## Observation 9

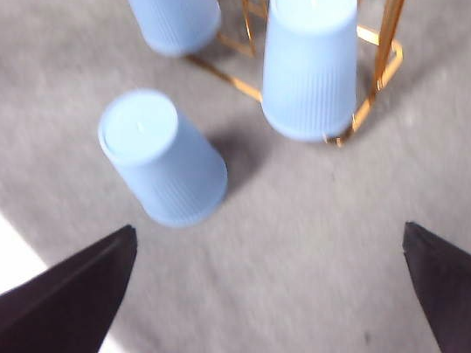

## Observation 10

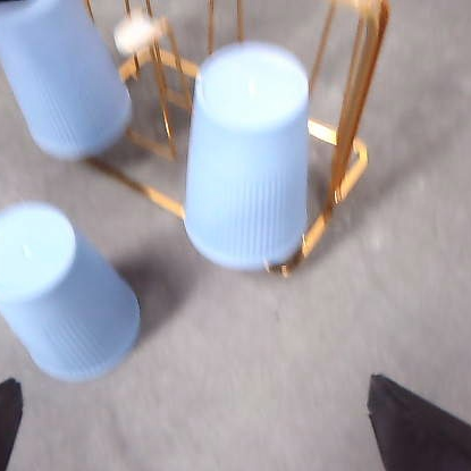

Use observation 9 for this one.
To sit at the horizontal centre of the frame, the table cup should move right.
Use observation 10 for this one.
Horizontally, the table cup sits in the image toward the left.
